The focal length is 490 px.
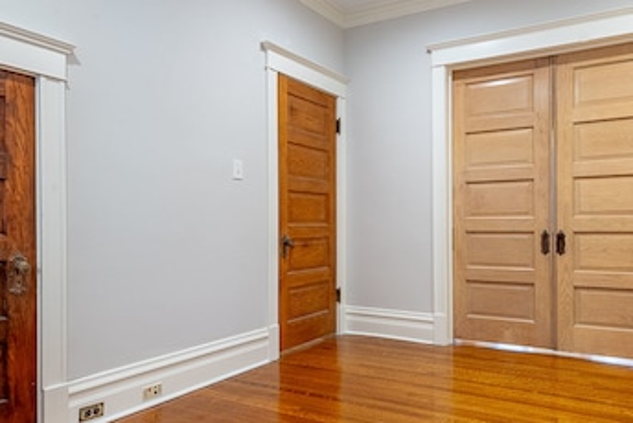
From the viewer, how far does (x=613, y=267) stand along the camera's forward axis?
10.2 feet

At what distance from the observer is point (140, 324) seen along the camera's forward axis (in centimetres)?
272

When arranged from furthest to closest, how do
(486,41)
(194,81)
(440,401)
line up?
1. (486,41)
2. (194,81)
3. (440,401)

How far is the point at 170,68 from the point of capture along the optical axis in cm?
293

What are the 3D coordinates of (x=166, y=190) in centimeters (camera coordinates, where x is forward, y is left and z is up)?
(287, 80, 10)

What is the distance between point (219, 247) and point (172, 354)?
27.4 inches

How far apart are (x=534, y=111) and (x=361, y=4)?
1679mm

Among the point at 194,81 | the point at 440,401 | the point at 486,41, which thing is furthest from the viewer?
the point at 486,41

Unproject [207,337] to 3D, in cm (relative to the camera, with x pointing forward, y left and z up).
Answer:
(307, 65, -78)

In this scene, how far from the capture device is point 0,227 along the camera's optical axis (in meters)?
2.24

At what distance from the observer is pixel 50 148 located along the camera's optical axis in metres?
2.37

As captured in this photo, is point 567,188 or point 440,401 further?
point 567,188

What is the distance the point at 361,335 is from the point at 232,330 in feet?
4.36

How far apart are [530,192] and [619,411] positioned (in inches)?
66.9

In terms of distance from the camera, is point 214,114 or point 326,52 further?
point 326,52

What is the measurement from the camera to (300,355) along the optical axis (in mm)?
3597

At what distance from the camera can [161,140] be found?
2855 mm

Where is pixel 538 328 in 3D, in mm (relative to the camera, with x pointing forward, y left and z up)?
(3417, -1664, -875)

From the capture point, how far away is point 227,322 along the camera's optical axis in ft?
10.5

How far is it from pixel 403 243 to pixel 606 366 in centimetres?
174

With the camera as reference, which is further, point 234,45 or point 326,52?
point 326,52

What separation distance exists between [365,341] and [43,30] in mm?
2900

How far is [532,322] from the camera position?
3449mm
